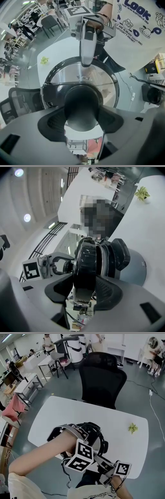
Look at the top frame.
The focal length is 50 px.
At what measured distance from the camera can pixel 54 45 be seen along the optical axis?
414 millimetres

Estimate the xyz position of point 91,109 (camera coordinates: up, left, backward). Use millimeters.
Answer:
(-43, -15, -73)

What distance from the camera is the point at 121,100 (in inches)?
40.12

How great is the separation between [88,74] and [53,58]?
0.480m

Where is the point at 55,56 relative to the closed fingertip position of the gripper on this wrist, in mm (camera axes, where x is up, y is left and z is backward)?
(309, 275, -301)

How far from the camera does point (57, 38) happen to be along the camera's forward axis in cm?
135.2

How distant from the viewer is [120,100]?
3.352ft

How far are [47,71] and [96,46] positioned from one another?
0.473 metres

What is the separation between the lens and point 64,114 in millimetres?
71

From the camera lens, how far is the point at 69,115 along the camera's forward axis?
73 mm

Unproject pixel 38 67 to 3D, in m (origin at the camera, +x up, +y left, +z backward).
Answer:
(0.168, 0.501, -0.423)

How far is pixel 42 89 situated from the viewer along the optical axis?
9.9 cm

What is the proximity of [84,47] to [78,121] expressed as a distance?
0.135 m

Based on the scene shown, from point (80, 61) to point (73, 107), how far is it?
0.309 ft

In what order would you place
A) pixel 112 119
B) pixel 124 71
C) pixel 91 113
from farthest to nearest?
pixel 124 71, pixel 91 113, pixel 112 119

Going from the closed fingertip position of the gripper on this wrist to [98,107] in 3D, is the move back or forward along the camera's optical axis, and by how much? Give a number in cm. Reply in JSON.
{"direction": "back", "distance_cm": 3.4}

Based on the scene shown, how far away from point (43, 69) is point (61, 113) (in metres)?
0.548

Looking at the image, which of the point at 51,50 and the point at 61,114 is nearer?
the point at 61,114

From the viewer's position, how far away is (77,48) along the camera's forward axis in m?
0.406

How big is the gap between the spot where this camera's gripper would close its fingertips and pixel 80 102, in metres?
0.042

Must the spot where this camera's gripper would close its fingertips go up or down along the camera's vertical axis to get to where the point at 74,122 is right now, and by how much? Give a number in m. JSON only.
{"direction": "down", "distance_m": 0.019}

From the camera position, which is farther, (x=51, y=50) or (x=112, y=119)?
(x=51, y=50)

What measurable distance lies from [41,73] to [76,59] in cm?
51.6

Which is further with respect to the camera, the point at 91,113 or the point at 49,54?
the point at 49,54

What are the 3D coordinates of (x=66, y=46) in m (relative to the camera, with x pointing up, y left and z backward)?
(0.362, 0.155, -0.410)

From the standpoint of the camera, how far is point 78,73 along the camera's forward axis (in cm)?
10.6

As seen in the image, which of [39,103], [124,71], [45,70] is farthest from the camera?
[124,71]
